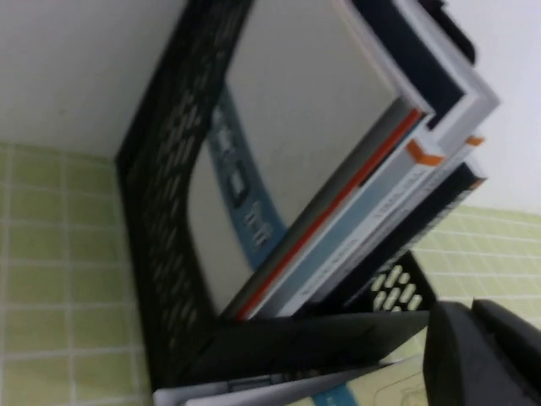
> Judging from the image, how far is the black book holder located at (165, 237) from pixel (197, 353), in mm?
117 mm
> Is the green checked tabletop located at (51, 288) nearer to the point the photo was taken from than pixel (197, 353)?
nope
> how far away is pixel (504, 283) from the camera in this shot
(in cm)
83.6 cm
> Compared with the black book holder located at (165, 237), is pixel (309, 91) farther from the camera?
nope
